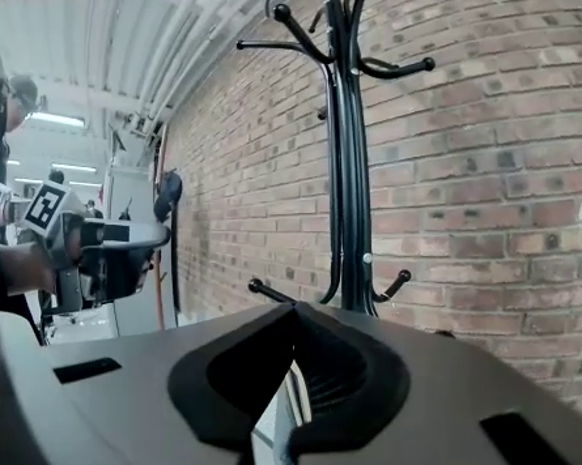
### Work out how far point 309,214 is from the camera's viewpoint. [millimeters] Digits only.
633

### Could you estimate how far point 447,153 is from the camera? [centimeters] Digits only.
34.7

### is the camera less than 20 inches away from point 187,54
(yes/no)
no

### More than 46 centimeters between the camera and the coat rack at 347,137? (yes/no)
no

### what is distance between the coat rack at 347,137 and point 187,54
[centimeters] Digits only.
181.1

